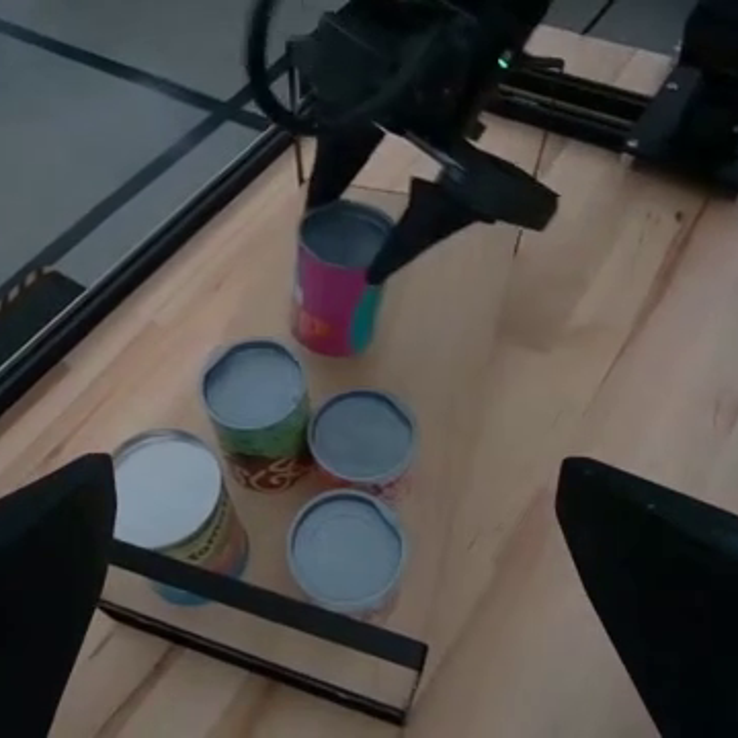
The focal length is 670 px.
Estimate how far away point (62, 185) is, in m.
2.102
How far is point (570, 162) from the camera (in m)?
0.657
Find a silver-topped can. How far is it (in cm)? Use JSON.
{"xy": [363, 427], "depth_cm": 39.5}
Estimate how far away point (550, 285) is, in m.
0.569
